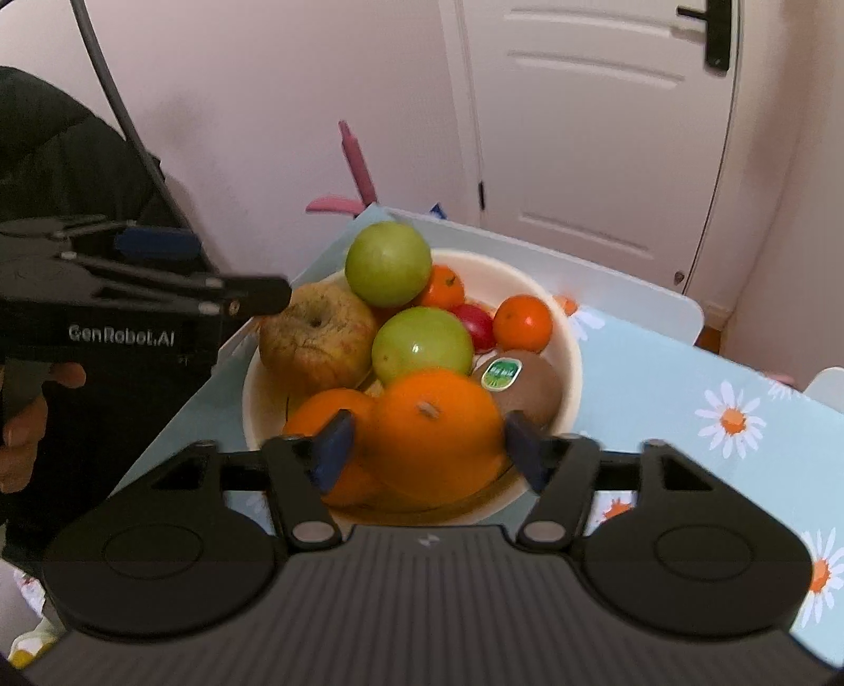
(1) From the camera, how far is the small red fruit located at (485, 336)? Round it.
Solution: 24 cm
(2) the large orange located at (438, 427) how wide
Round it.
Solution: 4 cm
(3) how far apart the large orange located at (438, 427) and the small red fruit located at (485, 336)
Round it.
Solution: 12 cm
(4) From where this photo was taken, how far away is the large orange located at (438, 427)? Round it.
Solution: 12 cm
